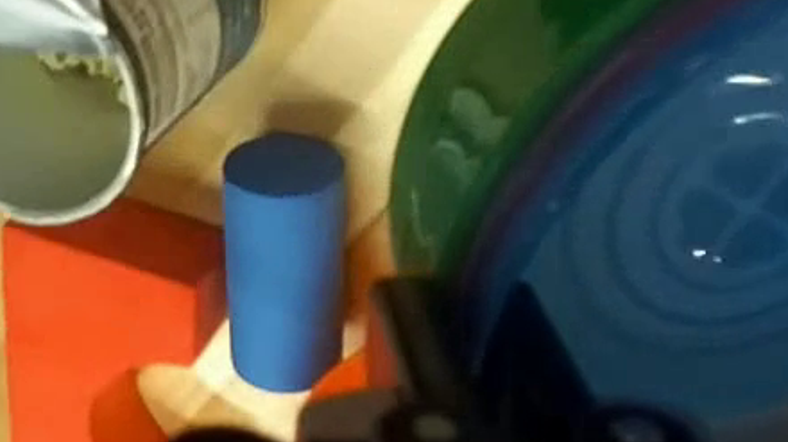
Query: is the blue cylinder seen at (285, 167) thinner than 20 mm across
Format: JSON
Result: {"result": false}
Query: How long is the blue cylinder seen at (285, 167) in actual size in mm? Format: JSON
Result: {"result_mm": 84}
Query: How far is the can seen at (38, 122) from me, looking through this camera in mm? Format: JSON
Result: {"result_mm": 382}
